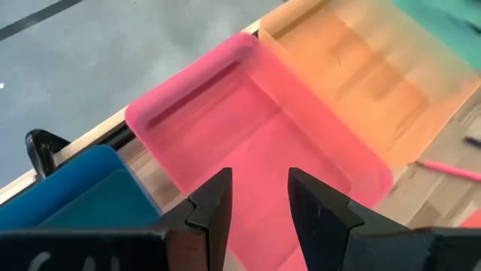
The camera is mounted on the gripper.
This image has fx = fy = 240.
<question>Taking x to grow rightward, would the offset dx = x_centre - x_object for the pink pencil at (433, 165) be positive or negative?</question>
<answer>negative</answer>
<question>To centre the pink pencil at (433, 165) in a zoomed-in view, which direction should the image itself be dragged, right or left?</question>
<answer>left</answer>
